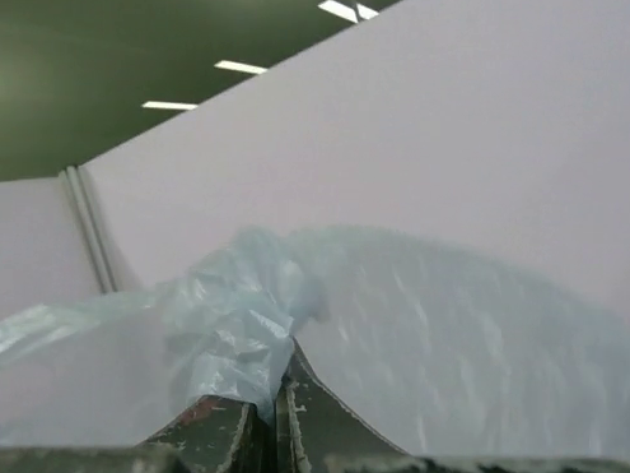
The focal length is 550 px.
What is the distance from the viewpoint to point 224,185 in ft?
2.556

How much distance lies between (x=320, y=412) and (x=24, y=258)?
905 mm

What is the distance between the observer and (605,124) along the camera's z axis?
52.5cm

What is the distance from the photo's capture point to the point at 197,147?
80.2 cm

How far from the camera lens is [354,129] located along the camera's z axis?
66.5cm

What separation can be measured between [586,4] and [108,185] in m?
0.727

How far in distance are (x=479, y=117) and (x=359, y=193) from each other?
0.159 m

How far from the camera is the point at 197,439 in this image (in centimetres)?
7.7

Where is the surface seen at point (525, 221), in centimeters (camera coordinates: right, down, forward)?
(21.1, -1.5, 56.8)

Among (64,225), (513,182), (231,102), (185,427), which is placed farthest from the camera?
(64,225)

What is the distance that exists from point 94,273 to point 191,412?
92.3 centimetres

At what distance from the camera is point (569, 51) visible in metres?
0.538

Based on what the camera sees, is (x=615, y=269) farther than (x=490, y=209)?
No

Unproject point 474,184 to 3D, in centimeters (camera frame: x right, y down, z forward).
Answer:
(16.7, -5.4, 59.3)

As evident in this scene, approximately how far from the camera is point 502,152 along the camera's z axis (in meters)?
0.576

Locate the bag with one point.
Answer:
(435, 329)

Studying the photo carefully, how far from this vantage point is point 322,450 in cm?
7.4

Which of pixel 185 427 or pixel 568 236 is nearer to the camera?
pixel 185 427
